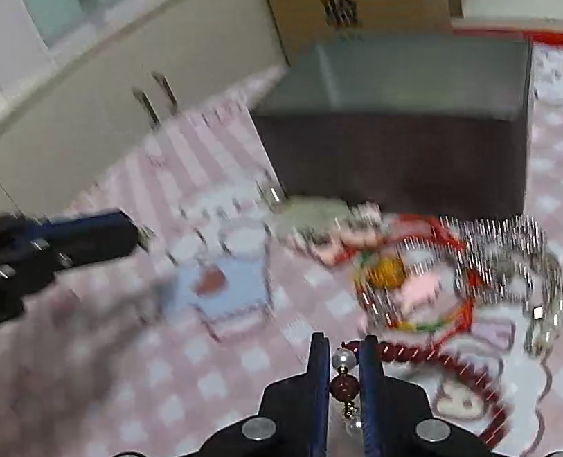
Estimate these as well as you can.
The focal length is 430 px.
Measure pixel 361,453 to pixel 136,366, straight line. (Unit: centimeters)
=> Somewhere around 12.6 centimeters.
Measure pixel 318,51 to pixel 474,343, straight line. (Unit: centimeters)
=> Somewhere around 19.9 centimeters.
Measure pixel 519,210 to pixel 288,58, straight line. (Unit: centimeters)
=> Somewhere around 116.7 centimeters.
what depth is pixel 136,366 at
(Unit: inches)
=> Roughly 8.3 inches from the viewpoint.
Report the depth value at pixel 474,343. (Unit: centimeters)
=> Its depth is about 15.9 centimeters.
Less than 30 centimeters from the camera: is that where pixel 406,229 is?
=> yes
